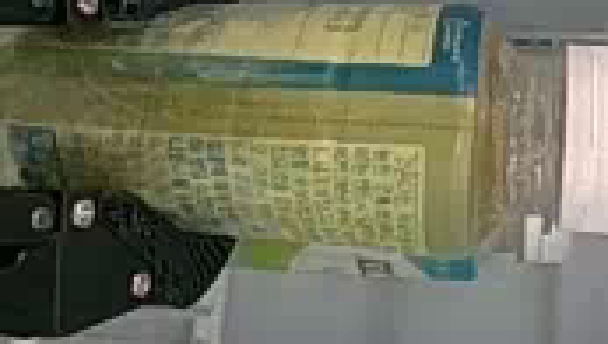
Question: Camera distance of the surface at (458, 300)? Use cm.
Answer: about 44 cm

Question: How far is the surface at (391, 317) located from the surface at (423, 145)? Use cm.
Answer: about 32 cm

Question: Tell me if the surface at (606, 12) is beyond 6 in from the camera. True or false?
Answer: true

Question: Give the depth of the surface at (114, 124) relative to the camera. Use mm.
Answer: about 157 mm

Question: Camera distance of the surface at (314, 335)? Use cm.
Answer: about 45 cm

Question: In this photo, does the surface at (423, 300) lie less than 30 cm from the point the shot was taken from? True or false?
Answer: false

